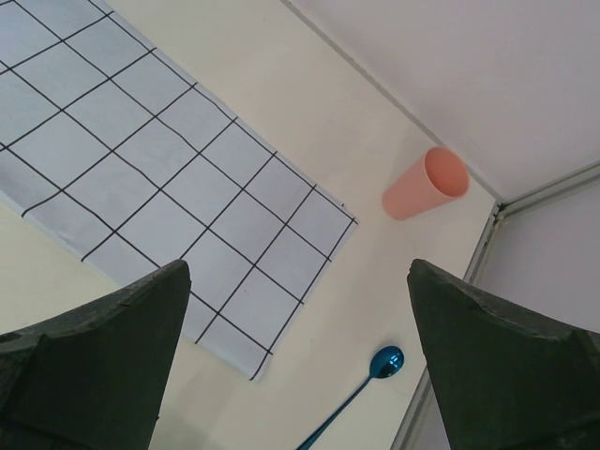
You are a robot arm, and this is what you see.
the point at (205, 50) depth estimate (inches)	24.0
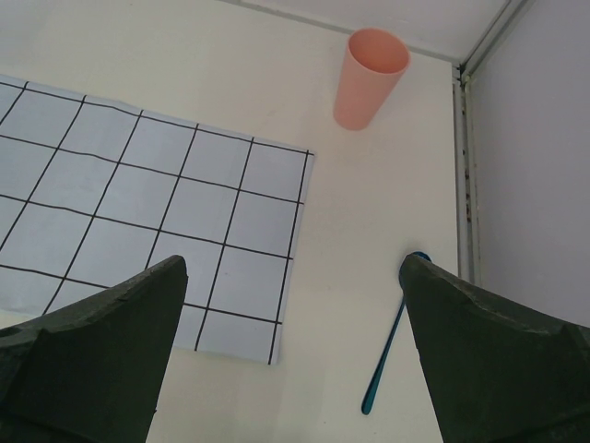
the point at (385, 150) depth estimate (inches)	22.3
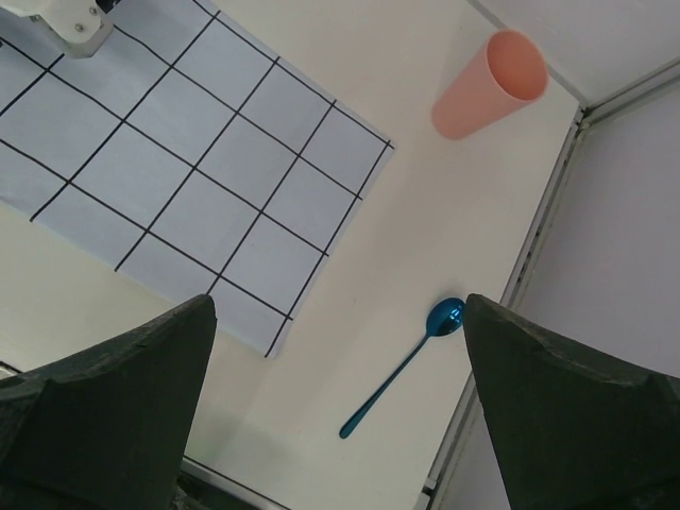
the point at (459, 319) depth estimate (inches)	19.2
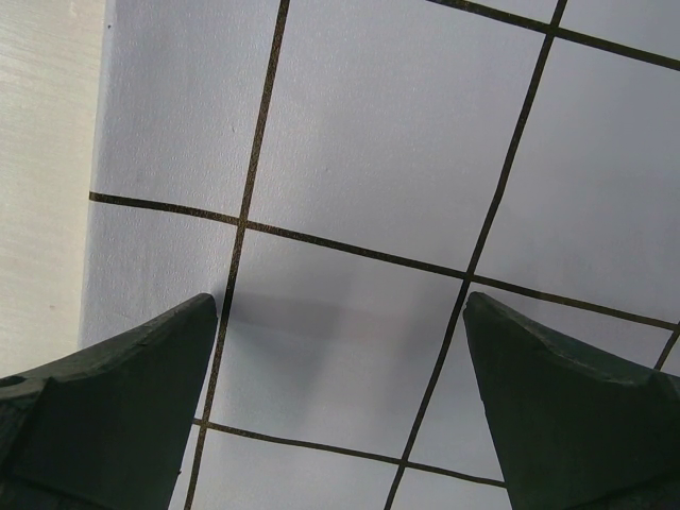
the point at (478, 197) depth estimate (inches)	5.6
